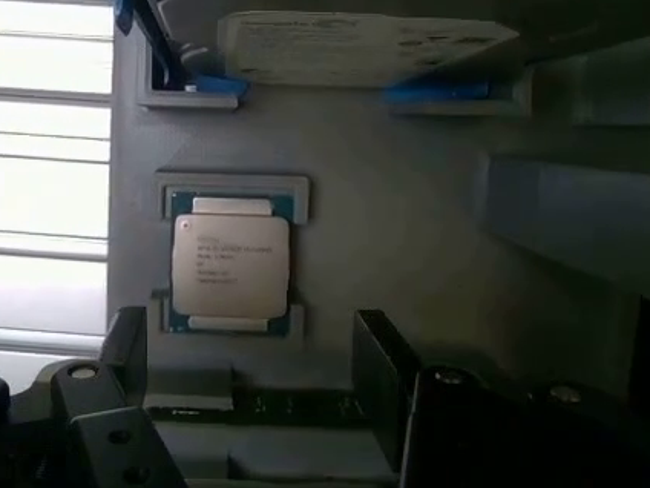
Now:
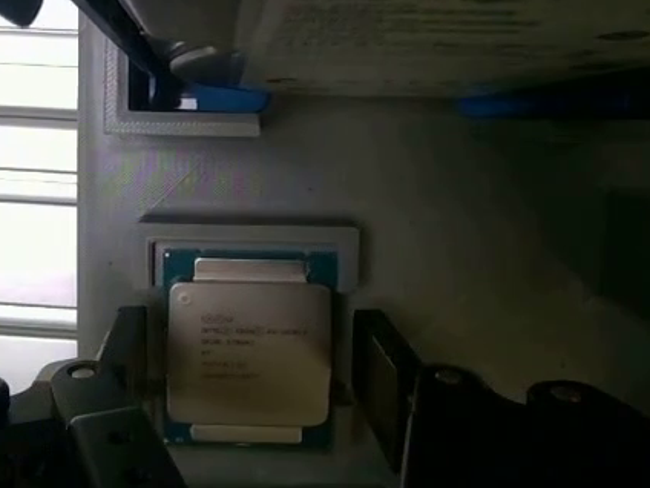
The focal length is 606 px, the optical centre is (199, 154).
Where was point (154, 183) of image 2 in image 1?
[165, 146]
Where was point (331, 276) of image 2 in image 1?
[289, 212]
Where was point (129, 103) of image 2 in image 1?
[152, 84]
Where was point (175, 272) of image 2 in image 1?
[179, 207]
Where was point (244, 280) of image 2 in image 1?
[228, 213]
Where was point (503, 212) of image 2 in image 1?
[414, 170]
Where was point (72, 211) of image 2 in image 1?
[105, 167]
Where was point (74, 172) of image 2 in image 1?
[107, 139]
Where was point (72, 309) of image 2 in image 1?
[104, 239]
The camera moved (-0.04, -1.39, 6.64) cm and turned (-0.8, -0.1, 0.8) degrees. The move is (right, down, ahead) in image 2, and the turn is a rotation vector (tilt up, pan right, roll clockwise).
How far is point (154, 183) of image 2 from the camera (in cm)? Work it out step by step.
Same point in image 1: (165, 146)
Lens distortion: small
Corrected for the turn = (165, 146) rotated by (0.8, 0.1, -0.8) degrees = (166, 138)
Parallax in y = 138 − 183 = -45 px
Pixels from centre = 138 − 154 = -16 px
Depth = (focal length × move down − pixels from centre × move ahead) ÷ parallax = (606 × (-1.39) − (-16) × 6.64) ÷ (-45) = (-842.34 − (-106.24)) ÷ (-45) = -736.1 ÷ (-45) = 16.4 cm
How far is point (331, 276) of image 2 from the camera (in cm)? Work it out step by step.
Same point in image 1: (289, 212)
Lens distortion: small
Corrected for the turn = (289, 212) rotated by (0.8, 0.1, -0.8) degrees = (291, 202)
Parallax in y = 202 − 276 = -74 px
Pixels from centre = 202 − 154 = 48 px
Depth = (focal length × move down − pixels from centre × move ahead) ÷ parallax = (606 × (-1.39) − 48 × 6.64) ÷ (-74) = (-842.34 − 318.72) ÷ (-74) = -1161.06 ÷ (-74) = 15.7 cm
